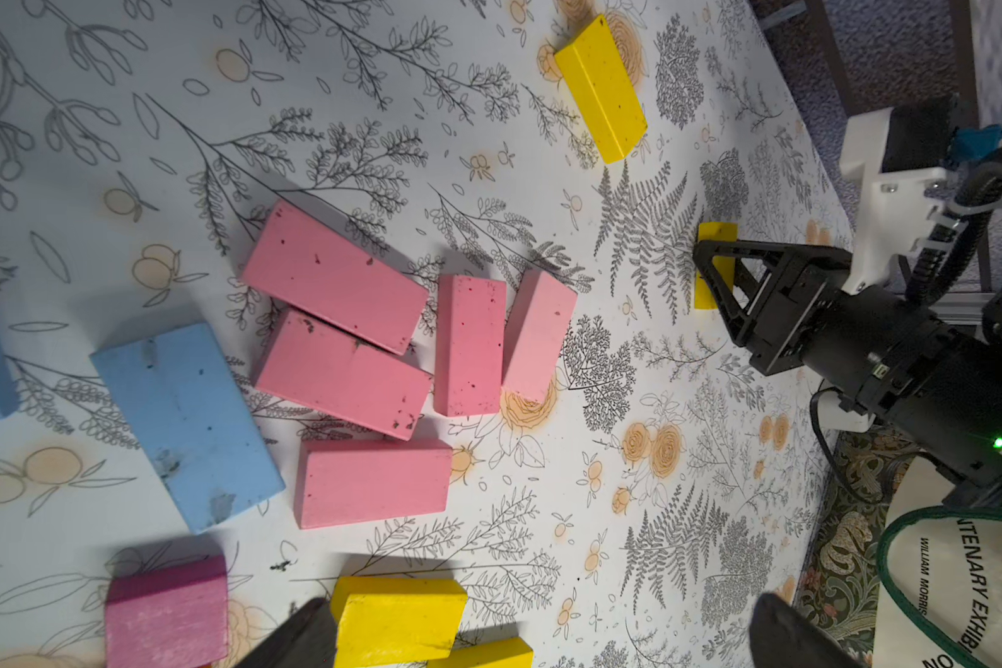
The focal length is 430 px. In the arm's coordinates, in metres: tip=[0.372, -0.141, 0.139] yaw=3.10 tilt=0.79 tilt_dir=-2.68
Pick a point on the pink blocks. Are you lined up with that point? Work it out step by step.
Pink blocks: at (335, 276)
Going straight down, the gripper lands at: (369, 483)
Offset right in the image ≈ -0.009 m
Offset up in the image ≈ 0.076 m
Image right, in the arm's axes = (cos(yaw), sin(yaw)) = (cos(3.10), sin(3.10)) = (-0.999, 0.042)
Image up, in the arm's axes = (-sin(yaw), cos(yaw)) = (-0.042, -0.999)
Move = offset right × image right + offset up × image up = -0.009 × (-0.999, 0.042) + 0.076 × (-0.042, -0.999) = (0.006, -0.076) m
Goal = tip + move = (0.372, -0.141) + (0.006, -0.076) = (0.378, -0.217) m
Length of the move = √(0.006² + (-0.076)²) = 0.076 m
Lined up (within 0.02 m)? 0.076 ≥ 0.02, so no
